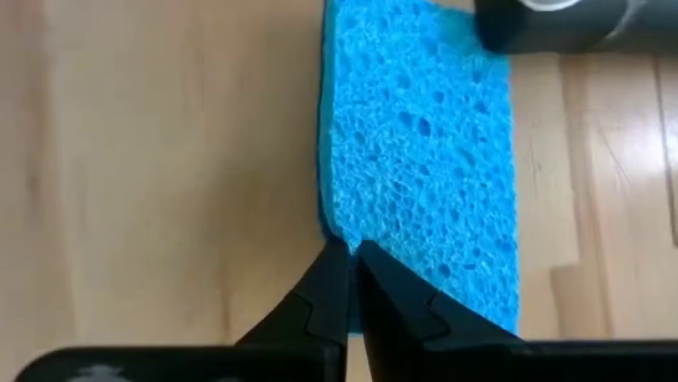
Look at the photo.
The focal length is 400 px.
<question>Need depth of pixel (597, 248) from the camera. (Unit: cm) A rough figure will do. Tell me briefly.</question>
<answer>The distance from the camera to pixel (597, 248) is 16 centimetres.</answer>
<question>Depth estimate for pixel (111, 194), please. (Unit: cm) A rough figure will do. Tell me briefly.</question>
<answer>The distance between the lens and pixel (111, 194) is 12 centimetres.</answer>
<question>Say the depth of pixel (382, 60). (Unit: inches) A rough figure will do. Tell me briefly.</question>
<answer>Pixel (382, 60) appears at a camera distance of 5 inches.</answer>
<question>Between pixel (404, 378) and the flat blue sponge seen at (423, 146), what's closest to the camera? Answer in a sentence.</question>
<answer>Out of pixel (404, 378) and the flat blue sponge seen at (423, 146), closest to the camera is pixel (404, 378).</answer>
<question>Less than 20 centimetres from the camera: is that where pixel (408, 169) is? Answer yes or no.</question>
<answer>Yes</answer>
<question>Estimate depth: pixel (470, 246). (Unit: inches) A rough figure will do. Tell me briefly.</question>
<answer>Along the camera's viewing axis, pixel (470, 246) is 5 inches out.</answer>
